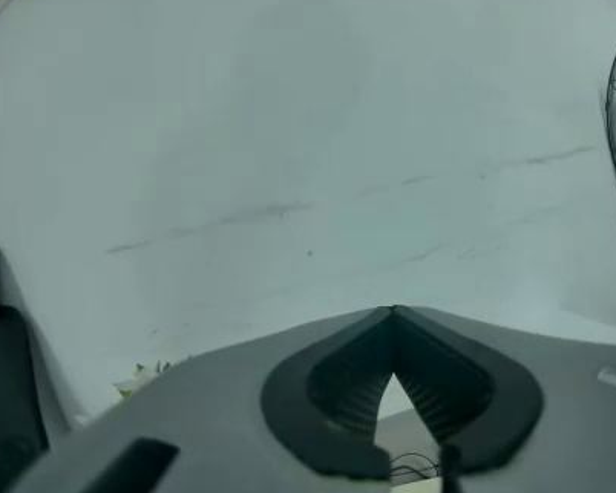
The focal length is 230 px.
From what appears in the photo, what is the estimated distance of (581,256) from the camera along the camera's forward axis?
0.917 ft

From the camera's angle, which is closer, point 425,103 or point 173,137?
point 425,103

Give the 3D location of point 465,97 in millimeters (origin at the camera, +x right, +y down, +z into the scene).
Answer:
(248, -245, 267)

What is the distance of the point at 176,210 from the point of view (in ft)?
1.055

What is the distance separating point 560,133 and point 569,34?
0.420 m

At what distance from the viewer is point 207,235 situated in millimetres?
322

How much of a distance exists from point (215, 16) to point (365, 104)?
0.308m

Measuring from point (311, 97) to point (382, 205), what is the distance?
186mm

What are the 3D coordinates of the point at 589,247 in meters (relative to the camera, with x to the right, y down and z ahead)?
(0.601, 0.042, 0.275)

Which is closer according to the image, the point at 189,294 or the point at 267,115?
the point at 267,115

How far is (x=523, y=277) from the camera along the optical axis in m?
0.297

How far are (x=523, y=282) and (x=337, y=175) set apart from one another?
1.226 ft

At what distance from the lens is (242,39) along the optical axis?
28.3 cm

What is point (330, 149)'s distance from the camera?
0.971 feet

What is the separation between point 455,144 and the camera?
28.0cm

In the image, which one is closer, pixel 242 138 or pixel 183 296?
pixel 242 138

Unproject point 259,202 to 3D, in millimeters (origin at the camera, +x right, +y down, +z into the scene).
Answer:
(-65, -56, 312)

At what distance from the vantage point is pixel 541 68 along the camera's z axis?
234 mm

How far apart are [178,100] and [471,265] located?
1.687 ft

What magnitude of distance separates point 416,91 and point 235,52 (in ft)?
0.953

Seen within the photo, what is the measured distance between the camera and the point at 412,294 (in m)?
0.313
